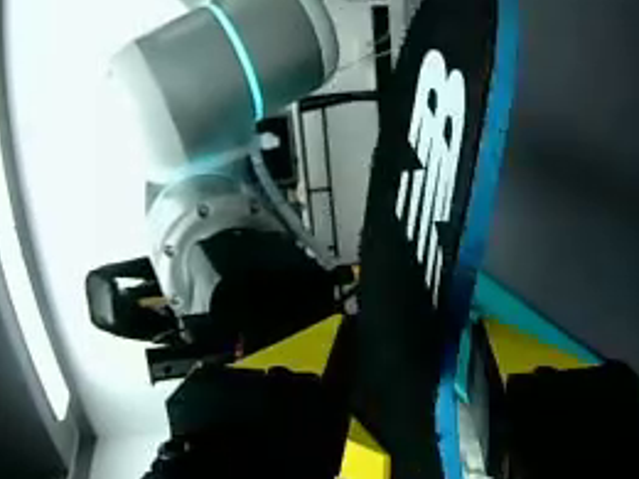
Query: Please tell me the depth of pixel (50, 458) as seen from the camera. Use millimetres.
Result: 3113 millimetres
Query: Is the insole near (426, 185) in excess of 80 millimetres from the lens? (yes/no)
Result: Yes
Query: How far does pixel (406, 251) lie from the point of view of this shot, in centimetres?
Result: 12.7 centimetres
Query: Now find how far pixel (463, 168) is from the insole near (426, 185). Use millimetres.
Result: 18 millimetres
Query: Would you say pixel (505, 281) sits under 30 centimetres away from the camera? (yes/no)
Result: No
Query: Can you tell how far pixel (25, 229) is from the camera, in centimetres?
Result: 299.8 centimetres
